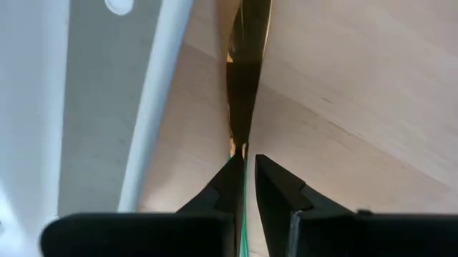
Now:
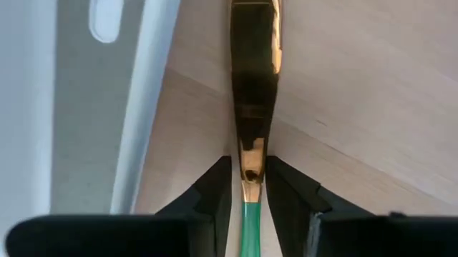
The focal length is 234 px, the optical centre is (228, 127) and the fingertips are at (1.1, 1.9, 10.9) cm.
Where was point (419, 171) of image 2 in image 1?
[419, 152]
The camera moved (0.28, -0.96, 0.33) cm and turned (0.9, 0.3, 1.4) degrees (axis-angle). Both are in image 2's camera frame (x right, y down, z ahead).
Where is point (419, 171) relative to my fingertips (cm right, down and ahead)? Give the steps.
Same point in image 1: (419, 152)
Lens distortion: small
Corrected for the turn = (419, 152) rotated by (-0.9, -0.3, -1.4) degrees = (418, 151)
Parallax in y = 151 - 171 = -20 px
Pixels from centre = 151 - 127 = 24 px
Depth = (focal length * move down - pixels from centre * move ahead) / parallax = (234 * (-0.96) - 24 * 0.33) / (-20) = (-224.64 - 7.92) / (-20) = -232.56 / (-20) = 11.6 cm
Right of the camera = (x - centre x) * depth / focal length = (419 - 228) * 11.6 / 234 = 9.5 cm
Down from the camera = (y - centre y) * depth / focal length = (171 - 127) * 11.6 / 234 = 2.2 cm
Offset = (right, down, depth) - fingertips = (9.5, 2.2, 11.6) - (1.1, 1.9, 10.9) = (8.4, 0.3, 0.7) cm
Between the fingers? no
